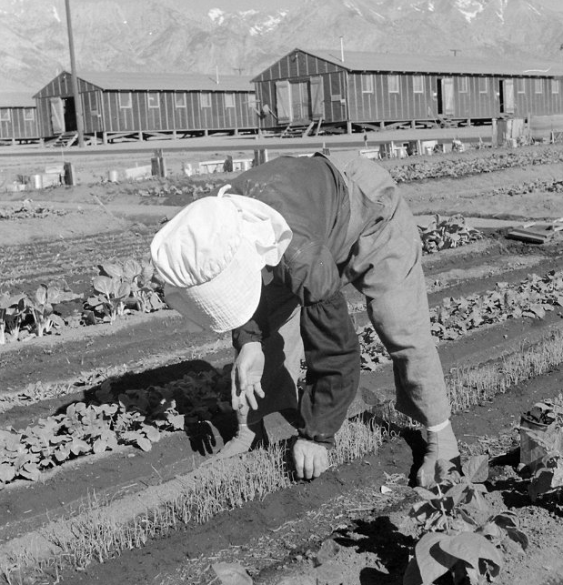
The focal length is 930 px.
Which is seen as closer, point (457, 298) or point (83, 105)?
point (457, 298)

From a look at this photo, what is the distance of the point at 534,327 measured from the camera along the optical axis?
681cm

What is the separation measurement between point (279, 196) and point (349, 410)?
1860mm

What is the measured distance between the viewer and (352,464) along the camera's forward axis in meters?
4.32

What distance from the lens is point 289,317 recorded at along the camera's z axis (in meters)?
4.19

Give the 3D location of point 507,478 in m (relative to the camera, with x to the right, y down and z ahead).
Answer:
(0.99, 0.81, 4.00)

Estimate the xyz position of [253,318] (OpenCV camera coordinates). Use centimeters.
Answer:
(-12, 11, 401)

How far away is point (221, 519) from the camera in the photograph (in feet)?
12.6

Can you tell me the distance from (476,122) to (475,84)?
1.77 m

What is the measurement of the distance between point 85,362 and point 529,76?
31423 millimetres

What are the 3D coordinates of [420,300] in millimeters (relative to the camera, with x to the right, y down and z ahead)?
(593, 35, 3931)

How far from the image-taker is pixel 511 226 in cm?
1198

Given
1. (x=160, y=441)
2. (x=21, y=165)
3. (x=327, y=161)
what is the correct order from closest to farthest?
(x=327, y=161)
(x=160, y=441)
(x=21, y=165)

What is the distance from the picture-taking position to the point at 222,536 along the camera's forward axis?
367cm

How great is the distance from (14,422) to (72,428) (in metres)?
0.80

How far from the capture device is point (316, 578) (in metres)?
2.85

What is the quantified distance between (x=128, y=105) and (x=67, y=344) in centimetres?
2774

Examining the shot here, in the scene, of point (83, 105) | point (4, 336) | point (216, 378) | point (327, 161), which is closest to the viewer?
point (327, 161)

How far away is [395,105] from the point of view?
31205 mm

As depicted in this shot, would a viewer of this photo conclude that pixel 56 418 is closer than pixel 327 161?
No

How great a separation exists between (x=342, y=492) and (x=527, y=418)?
2.83 ft

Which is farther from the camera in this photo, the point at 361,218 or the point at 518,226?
the point at 518,226

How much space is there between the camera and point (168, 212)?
1509 centimetres
